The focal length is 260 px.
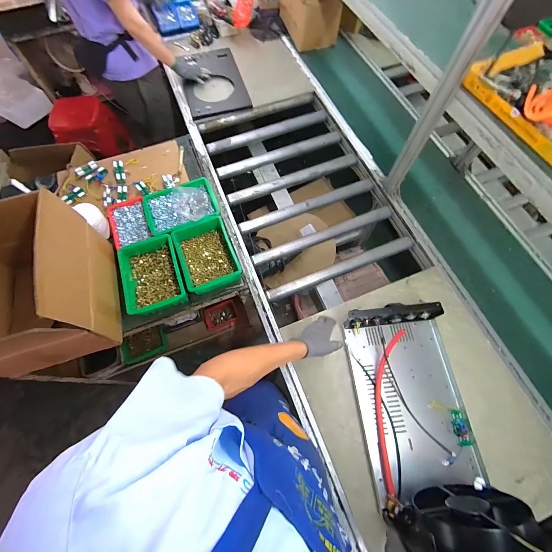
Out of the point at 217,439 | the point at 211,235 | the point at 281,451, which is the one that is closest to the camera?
the point at 217,439

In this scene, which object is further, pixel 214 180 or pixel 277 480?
pixel 214 180

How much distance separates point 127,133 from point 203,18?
2.821 ft

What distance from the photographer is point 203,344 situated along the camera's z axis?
139.2 centimetres

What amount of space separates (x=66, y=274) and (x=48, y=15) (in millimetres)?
1889

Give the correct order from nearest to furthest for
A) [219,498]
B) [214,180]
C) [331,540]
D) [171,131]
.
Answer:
1. [219,498]
2. [331,540]
3. [214,180]
4. [171,131]

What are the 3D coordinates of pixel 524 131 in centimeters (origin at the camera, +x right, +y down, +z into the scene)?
(57.3, -33.4, 61.1)

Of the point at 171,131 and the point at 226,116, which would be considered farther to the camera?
the point at 171,131

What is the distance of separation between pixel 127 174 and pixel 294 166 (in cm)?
83.2

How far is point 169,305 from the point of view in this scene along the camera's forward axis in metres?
0.87

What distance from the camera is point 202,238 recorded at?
3.179ft

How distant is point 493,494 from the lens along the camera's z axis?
1.928ft

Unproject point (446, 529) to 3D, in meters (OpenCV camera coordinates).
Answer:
(0.334, 0.495, 0.518)

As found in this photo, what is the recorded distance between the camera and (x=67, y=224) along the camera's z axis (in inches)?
28.58

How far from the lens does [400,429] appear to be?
754mm

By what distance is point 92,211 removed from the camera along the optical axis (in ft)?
3.08

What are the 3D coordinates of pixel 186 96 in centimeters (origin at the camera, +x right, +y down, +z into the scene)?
(-45.5, -90.8, 134.0)

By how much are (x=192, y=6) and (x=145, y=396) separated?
211.5 cm

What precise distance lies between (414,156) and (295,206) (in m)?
0.44

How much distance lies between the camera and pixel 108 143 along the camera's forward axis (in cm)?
172.3

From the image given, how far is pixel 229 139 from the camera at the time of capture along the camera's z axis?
1.21 m

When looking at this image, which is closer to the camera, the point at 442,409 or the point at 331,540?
the point at 331,540

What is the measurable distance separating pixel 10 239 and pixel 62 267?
34.5cm
